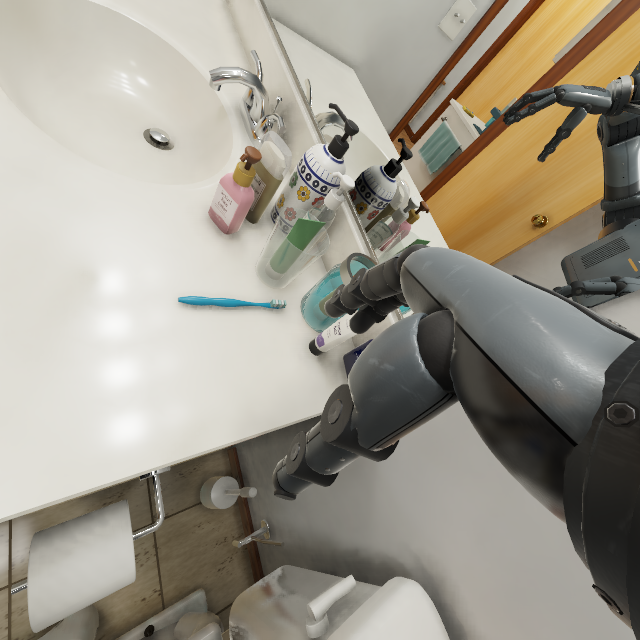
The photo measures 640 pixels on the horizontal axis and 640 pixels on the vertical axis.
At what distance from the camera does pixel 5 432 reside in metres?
0.259

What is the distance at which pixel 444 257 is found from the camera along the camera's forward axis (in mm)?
104

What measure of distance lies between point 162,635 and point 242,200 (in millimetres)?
1159

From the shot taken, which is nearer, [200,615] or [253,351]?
[253,351]

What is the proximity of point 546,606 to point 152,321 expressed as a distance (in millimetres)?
577

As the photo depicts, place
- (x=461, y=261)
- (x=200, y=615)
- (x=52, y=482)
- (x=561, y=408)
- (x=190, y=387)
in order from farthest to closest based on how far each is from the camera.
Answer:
(x=200, y=615), (x=190, y=387), (x=52, y=482), (x=461, y=261), (x=561, y=408)

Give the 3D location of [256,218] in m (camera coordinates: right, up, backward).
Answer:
(-0.112, 0.180, -0.519)

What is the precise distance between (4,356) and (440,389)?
388mm

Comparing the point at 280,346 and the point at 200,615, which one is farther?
the point at 200,615

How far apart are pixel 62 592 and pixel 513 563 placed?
53.9 centimetres

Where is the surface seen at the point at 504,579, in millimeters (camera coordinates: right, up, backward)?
(236, -332, -376)

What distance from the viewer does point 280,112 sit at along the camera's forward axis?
674 mm

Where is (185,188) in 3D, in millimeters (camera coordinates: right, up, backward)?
(-222, 217, -484)

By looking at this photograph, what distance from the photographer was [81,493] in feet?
0.881

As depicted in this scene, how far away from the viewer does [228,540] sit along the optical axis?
1025 mm

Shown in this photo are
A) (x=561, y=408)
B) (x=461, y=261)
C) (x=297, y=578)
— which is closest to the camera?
(x=561, y=408)

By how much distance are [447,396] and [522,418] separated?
28 mm

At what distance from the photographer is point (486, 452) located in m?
0.383

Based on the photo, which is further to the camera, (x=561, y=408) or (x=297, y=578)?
(x=297, y=578)

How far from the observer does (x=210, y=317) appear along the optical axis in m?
0.409

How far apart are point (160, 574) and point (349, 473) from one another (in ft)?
2.554

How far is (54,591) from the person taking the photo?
13.18 inches

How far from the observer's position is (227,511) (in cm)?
106.0
